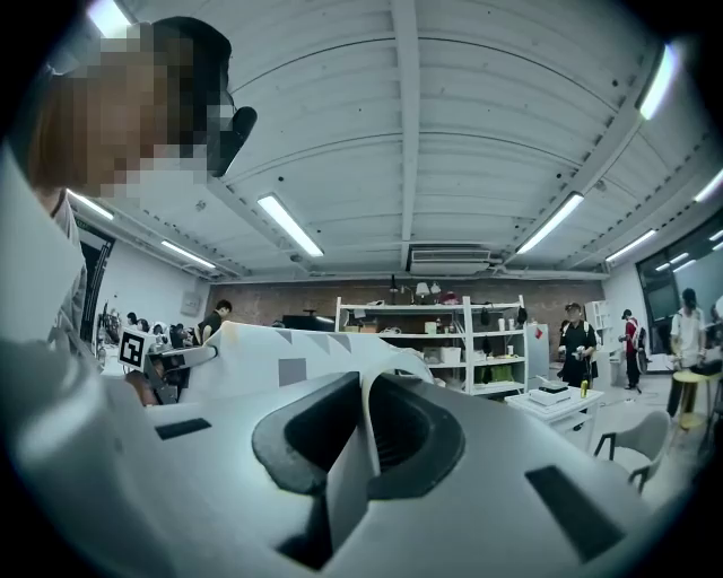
Quick one: depth of pixel 205,292? Report lengths in meters. Tell me briefly.
4.16 metres from the camera.
Assess if pixel 277,189 is at a larger distance from the camera than pixel 350,246. Write 1 for yes and 0 for no.
0
Which one is deeper in the image, pixel 486,349 or pixel 412,161? Tell me briefly.
Looks like pixel 486,349.
Estimate the distance from the camera to pixel 517,346. Report lengths in meters. Tell me briefly.
Somewhere near 2.13 metres.
